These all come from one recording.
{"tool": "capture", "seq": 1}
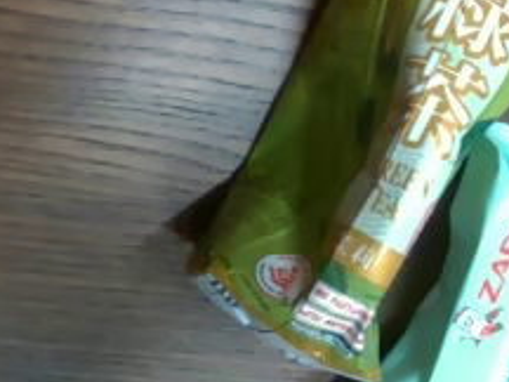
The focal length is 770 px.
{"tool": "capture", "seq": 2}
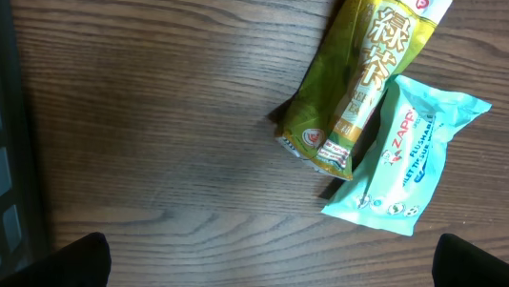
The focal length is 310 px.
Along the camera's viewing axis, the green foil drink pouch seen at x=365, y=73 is 170mm out.
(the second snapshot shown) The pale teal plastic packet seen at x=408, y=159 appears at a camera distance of 215mm.
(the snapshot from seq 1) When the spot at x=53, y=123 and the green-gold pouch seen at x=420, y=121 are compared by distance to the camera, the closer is the green-gold pouch seen at x=420, y=121.
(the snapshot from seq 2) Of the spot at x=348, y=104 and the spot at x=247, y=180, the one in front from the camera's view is the spot at x=348, y=104.
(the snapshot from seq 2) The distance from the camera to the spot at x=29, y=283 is 67mm.
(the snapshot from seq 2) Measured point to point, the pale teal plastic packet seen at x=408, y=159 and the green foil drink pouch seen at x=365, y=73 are 82mm apart.
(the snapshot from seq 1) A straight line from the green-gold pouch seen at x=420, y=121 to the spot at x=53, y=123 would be 104mm long.
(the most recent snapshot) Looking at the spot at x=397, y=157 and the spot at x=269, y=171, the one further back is the spot at x=269, y=171.
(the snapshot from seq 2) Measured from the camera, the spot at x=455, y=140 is 251mm away.
